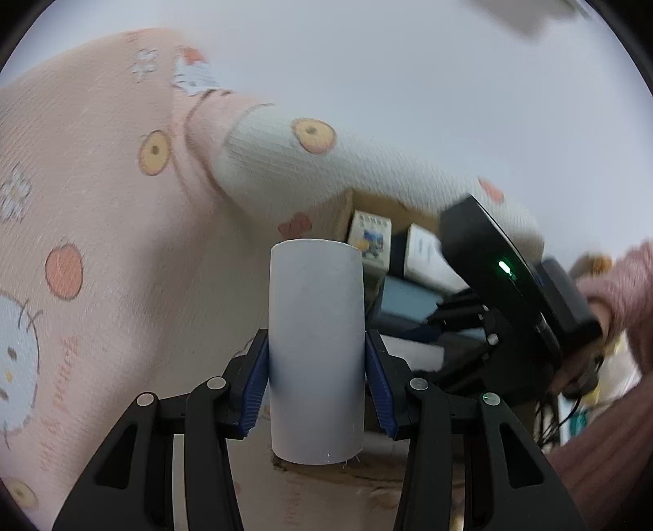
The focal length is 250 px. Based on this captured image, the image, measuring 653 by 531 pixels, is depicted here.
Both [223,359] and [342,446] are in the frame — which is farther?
[223,359]

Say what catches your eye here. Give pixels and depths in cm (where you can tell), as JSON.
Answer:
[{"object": "pale grey plastic tube", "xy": [316, 347], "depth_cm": 10.5}, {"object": "pink cartoon-print bedsheet", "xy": [82, 204]}]

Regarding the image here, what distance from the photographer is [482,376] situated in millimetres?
103

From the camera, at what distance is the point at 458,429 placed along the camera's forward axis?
0.067 meters

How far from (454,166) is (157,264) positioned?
394 millimetres

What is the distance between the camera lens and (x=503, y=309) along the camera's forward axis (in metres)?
0.099

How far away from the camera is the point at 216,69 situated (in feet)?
0.906

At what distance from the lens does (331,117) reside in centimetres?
27.9

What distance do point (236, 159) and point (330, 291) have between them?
277 millimetres

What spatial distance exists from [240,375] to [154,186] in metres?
0.311

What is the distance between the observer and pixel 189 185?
0.318 m

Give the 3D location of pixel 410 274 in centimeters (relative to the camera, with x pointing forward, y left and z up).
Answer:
(24.9, -8.9, -0.3)

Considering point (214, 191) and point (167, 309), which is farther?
point (214, 191)

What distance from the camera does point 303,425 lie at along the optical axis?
9.7 cm

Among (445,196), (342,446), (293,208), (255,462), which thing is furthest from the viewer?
(293,208)

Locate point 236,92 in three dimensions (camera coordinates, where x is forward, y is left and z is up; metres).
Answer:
(0.282, 0.127, 0.260)

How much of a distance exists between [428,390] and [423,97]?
36.5cm

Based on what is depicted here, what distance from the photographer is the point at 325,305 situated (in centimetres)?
11.0
